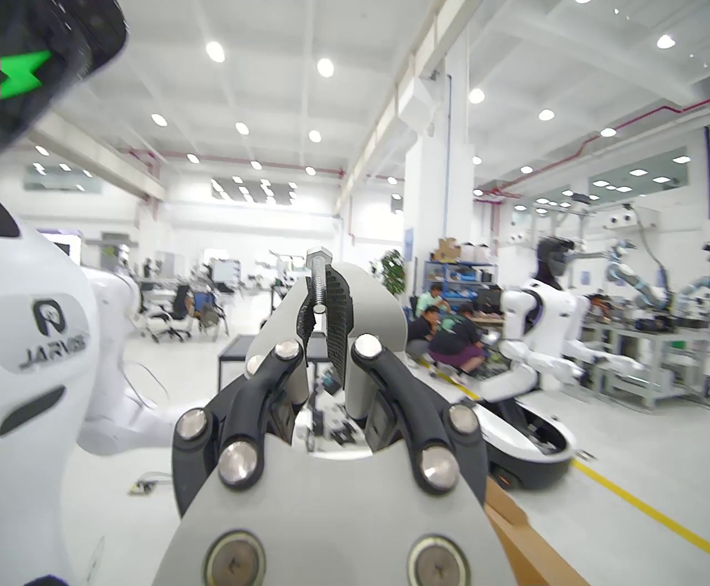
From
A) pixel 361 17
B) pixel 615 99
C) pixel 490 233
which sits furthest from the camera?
pixel 490 233

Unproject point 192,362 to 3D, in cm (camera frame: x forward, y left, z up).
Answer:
(353.8, 197.9, -105.0)

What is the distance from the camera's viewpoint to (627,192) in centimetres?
495.9

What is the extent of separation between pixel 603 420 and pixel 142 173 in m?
9.473

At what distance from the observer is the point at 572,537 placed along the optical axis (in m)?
1.171

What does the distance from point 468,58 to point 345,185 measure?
4.230 m

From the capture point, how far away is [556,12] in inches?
106.21

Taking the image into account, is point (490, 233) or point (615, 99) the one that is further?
point (490, 233)

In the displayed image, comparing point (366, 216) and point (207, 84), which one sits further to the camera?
point (366, 216)

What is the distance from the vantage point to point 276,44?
388.9 cm

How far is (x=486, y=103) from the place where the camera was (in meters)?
4.689

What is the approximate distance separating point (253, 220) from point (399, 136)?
14.213ft

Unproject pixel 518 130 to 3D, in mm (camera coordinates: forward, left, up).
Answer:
(5305, -3703, 3168)

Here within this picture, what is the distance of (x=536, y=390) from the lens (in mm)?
1627

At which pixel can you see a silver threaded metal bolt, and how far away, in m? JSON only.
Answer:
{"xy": [318, 273], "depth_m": 0.128}

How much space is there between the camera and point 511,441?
1.518 metres

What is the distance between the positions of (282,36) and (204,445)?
5256 millimetres

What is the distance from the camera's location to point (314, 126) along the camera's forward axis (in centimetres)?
586.2
